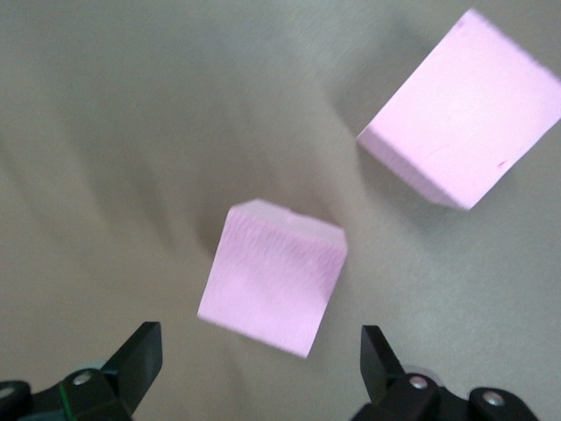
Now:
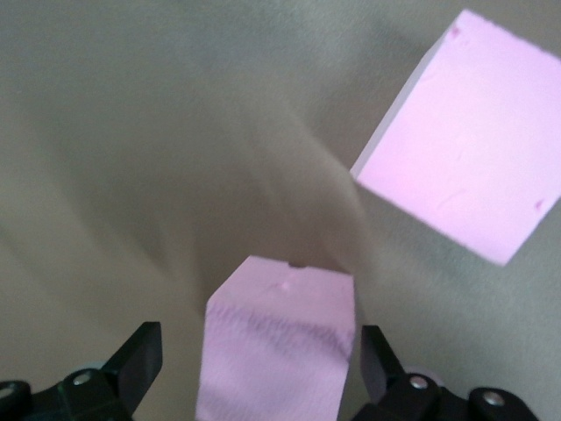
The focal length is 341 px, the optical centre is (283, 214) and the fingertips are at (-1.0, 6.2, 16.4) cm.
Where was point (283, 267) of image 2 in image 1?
[286, 210]
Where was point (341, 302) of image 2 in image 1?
[335, 237]
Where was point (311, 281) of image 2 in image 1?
[310, 222]
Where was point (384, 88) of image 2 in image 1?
[395, 74]
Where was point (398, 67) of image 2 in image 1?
[410, 58]
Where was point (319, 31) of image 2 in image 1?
[348, 20]
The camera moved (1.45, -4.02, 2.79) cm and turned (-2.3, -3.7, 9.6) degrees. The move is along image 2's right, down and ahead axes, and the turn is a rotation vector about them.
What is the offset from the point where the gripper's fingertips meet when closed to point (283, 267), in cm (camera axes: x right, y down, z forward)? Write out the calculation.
In image 1: (286, 210)
Lens distortion: small
Corrected for the turn = (286, 210) rotated by (2.3, 3.7, -9.6) degrees = (306, 194)
Disparity in y = 194 − 267 = -73 px
Pixels from centre = 194 − 214 = -20 px
Depth = (focal length × move down − pixels from centre × move ahead) ÷ disparity = (341 × (-4.02) − (-20) × 2.79) ÷ (-73) = (-1370.82 − (-55.8)) ÷ (-73) = -1315.02 ÷ (-73) = 18.0 cm
Right of the camera = (x − centre x) × depth ÷ focal length = (283 − 283) × 18.0 ÷ 341 = 0.0 cm
Down from the camera = (y − centre y) × depth ÷ focal length = (267 − 214) × 18.0 ÷ 341 = 2.8 cm
Offset = (right, down, depth) − fingertips = (0.0, 2.8, 18.0) − (-1.0, 6.2, 16.4) = (1.0, -3.4, 1.6) cm
Is that point where the fingertips would close? no
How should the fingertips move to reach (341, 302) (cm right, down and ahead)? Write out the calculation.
In image 1: (335, 237)
Lens distortion: small
Corrected for the turn = (335, 237) rotated by (2.3, 3.7, -9.6) degrees = (360, 213)
Disparity in y = 213 − 302 = -89 px
Pixels from centre = 213 − 214 = -1 px
Depth = (focal length × move down − pixels from centre × move ahead) ÷ disparity = (341 × (-4.02) − (-1) × 2.79) ÷ (-89) = (-1370.82 − (-2.79)) ÷ (-89) = -1368.03 ÷ (-89) = 15.4 cm
Right of the camera = (x − centre x) × depth ÷ focal length = (341 − 283) × 15.4 ÷ 341 = 2.6 cm
Down from the camera = (y − centre y) × depth ÷ focal length = (302 − 214) × 15.4 ÷ 341 = 4.0 cm
Offset = (right, down, depth) − fingertips = (2.6, 4.0, 15.4) − (-1.0, 6.2, 16.4) = (3.6, -2.2, -1.0) cm
Is that point where the fingertips would close? no
